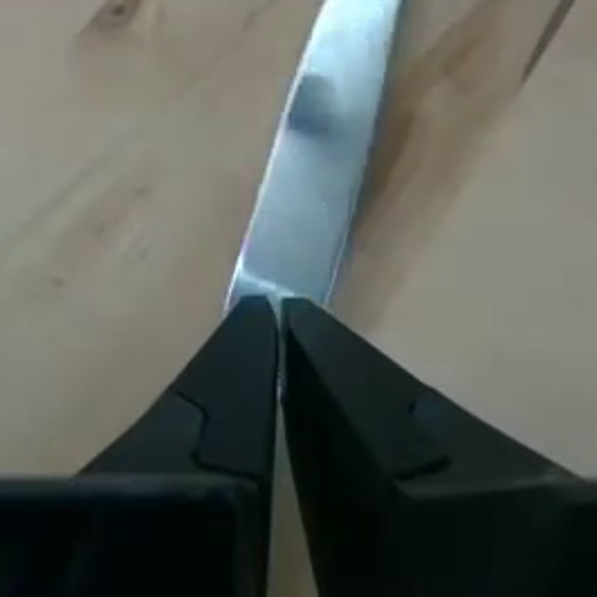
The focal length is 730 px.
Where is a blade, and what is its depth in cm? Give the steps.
Location: (297, 239)
Edges: (293, 87), (379, 113)
Span in the image = sqrt((379 - 293)^2 + (113 - 87)^2) = 90 px
True span ≈ 1.8 cm
Distance from the camera = focal length * true span / span in the image = 730 * 1.8 / 90 = 14.6 cm
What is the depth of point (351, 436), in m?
0.069
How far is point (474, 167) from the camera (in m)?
0.144
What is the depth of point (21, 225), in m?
0.145
